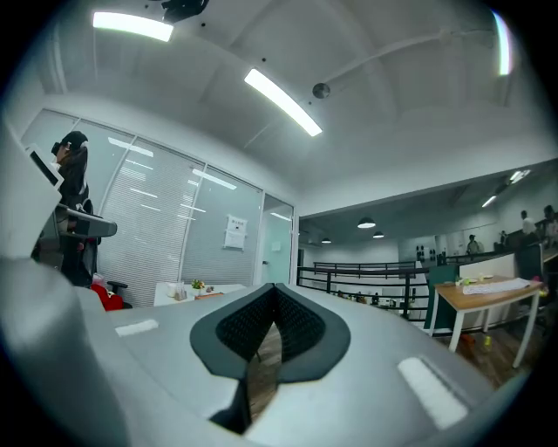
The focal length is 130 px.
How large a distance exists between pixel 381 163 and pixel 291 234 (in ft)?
7.132

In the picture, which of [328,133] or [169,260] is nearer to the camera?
[169,260]

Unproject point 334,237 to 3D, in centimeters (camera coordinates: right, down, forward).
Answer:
(285.4, 85.1, 638.4)

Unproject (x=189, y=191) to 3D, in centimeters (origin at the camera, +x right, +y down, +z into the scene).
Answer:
(-113.2, -37.8, 148.7)

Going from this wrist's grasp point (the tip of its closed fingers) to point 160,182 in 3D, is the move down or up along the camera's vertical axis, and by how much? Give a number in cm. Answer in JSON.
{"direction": "up", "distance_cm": 52.2}

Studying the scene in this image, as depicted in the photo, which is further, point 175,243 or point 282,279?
point 282,279

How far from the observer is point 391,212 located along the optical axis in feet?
14.336

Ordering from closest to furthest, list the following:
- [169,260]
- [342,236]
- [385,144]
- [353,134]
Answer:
1. [169,260]
2. [385,144]
3. [353,134]
4. [342,236]

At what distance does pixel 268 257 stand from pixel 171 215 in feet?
7.333

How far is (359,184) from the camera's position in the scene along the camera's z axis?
2091 mm

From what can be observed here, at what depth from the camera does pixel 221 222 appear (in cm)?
173.9

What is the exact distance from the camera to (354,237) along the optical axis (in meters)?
5.810

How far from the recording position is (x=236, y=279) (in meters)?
1.757

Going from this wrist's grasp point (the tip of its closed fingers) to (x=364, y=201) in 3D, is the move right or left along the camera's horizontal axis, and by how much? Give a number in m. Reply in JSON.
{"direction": "right", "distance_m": 1.459}

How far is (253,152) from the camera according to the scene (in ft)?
7.505

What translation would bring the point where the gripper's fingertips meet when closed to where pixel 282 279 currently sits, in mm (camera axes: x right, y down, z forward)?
(88, 1178, 2531)

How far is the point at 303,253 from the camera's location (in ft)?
21.291

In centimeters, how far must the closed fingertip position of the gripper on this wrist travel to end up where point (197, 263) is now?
172.5

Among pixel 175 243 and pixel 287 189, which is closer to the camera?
pixel 175 243

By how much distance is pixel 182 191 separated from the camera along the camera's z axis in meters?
1.425

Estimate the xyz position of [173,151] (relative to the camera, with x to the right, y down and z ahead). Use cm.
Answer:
(-137.7, -91.3, 134.2)

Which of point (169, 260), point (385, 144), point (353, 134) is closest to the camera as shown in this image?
point (169, 260)

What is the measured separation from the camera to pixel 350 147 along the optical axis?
90.76 inches

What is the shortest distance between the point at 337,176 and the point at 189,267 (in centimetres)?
290.4

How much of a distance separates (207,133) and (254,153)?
901 mm

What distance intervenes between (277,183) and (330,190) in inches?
42.83

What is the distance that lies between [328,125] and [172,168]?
2733 millimetres
